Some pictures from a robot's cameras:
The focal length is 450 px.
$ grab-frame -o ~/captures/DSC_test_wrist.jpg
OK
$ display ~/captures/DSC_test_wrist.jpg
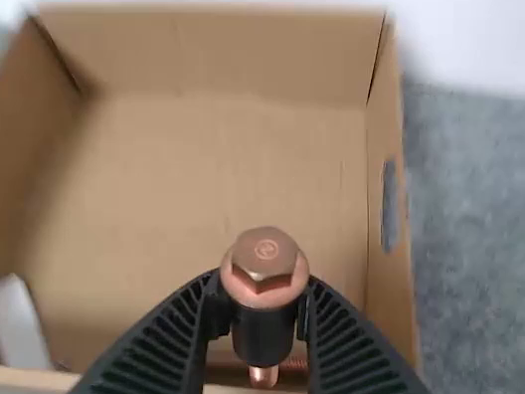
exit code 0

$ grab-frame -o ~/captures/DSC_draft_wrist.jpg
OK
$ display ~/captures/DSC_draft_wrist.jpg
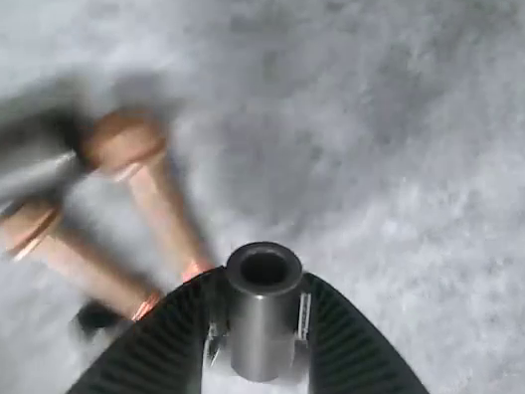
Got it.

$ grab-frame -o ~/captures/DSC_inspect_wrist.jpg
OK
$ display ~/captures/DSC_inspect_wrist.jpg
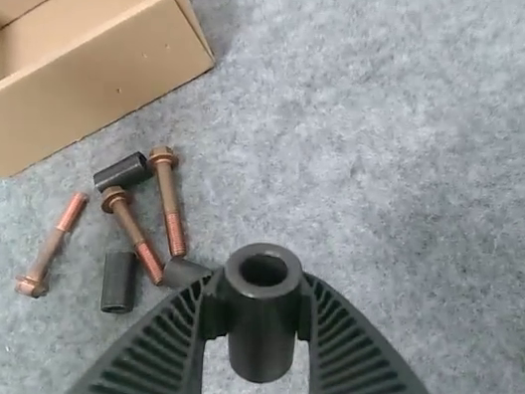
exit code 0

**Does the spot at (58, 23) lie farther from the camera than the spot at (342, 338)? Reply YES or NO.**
YES.

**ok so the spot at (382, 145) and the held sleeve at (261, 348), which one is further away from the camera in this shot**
The spot at (382, 145).

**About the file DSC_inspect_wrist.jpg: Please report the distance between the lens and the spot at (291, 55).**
Approximately 312mm.

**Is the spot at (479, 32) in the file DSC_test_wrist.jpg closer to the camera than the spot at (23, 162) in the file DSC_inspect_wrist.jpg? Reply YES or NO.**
YES.

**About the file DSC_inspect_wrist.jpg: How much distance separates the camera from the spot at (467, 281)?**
Approximately 217mm.

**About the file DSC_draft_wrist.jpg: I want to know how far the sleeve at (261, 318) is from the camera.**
Approximately 114mm.

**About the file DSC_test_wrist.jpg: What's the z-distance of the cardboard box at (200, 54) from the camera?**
Approximately 258mm.

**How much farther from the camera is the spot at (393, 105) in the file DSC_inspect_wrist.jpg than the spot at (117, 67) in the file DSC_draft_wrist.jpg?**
159mm.

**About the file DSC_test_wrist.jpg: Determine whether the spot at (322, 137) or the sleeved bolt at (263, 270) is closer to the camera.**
The sleeved bolt at (263, 270).

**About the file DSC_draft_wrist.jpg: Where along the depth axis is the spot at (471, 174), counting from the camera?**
Approximately 130mm.

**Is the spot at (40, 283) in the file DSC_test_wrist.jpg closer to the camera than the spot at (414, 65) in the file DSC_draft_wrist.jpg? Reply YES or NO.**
NO.

